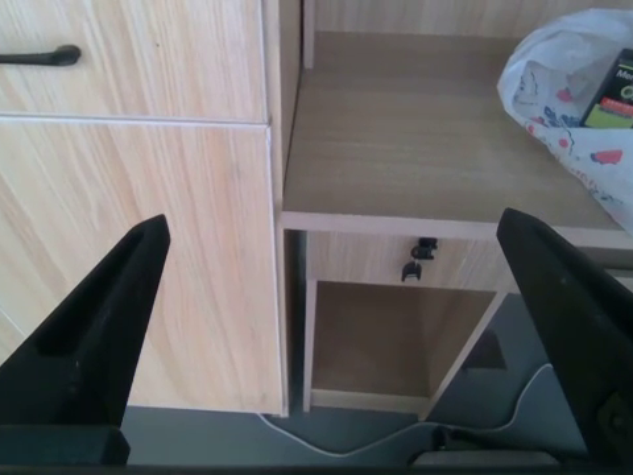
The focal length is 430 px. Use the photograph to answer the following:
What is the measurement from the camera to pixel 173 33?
1.152ft

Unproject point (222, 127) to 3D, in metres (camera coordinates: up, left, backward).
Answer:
(0.105, 0.091, -0.414)

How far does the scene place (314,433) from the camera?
1.021 m

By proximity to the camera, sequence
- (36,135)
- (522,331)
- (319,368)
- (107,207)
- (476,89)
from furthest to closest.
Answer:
(522,331) → (319,368) → (476,89) → (107,207) → (36,135)

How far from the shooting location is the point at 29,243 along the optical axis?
1.808 feet

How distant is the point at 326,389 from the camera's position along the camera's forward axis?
969 mm

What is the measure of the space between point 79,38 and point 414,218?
372 millimetres

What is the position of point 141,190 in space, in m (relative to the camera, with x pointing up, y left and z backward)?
(0.052, 0.197, -0.477)

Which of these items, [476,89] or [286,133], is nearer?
[286,133]

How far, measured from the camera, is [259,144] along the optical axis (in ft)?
1.408

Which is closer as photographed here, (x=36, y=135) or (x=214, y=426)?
(x=36, y=135)

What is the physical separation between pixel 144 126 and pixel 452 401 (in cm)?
98.1

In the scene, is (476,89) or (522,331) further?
(522,331)

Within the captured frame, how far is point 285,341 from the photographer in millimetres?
734

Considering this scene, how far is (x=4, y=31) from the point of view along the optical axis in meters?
0.351

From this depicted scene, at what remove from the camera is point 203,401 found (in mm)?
923

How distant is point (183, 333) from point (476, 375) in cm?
77.5

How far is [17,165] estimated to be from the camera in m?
0.455

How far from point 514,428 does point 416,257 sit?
2.480 feet

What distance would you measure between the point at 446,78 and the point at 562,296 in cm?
67.0

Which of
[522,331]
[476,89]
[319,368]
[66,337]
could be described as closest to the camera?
[66,337]

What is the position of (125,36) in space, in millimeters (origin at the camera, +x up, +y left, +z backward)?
(167, 159, -353)

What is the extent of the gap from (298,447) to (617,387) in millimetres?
1034
